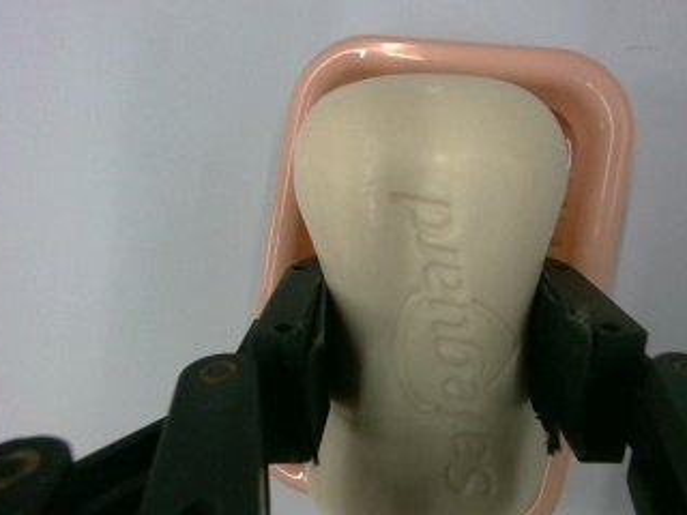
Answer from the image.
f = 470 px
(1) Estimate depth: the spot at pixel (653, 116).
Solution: It's about 127 millimeters away.
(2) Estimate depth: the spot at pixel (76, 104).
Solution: It's about 191 millimeters away.
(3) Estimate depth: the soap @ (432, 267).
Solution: It's about 75 millimeters away.
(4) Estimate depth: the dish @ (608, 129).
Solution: It's about 100 millimeters away.
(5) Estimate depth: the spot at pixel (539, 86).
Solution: It's about 109 millimeters away.
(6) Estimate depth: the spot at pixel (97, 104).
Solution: It's about 188 millimeters away.
